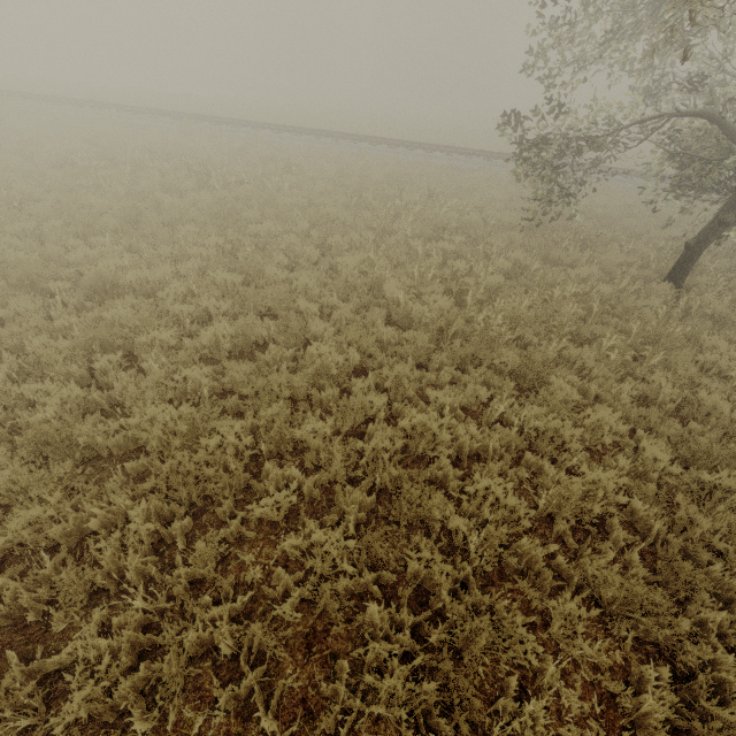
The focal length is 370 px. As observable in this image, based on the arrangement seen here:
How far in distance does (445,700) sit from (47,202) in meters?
13.5

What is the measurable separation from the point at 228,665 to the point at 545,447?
14.6 ft

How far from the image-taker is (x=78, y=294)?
677 cm

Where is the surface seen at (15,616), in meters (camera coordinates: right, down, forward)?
(-3.06, 2.16, 3.19)

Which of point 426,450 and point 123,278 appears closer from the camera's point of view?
point 426,450

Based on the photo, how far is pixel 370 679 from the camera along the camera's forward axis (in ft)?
8.84

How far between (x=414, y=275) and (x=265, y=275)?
332 cm

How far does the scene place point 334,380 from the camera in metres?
5.79

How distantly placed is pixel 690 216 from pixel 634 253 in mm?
6242

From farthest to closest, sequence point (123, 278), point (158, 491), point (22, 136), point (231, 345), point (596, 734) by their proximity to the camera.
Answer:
point (22, 136) > point (123, 278) > point (231, 345) > point (158, 491) > point (596, 734)

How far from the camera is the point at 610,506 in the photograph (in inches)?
179

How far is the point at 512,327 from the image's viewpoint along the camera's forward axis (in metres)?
6.66

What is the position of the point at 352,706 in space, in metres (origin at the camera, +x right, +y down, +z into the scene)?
(-0.12, 2.65, 2.88)

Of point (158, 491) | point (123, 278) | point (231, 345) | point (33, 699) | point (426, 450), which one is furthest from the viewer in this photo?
point (123, 278)

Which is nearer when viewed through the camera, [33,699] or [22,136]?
[33,699]

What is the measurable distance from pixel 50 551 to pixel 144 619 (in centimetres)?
135

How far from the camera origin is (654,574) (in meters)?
4.06

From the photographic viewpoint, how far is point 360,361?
245 inches

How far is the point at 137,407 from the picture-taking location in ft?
17.0

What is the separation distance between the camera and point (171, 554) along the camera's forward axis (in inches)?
148

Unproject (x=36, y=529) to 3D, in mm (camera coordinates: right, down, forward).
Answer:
(-3342, 1628, 3707)

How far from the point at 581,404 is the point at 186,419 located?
234 inches
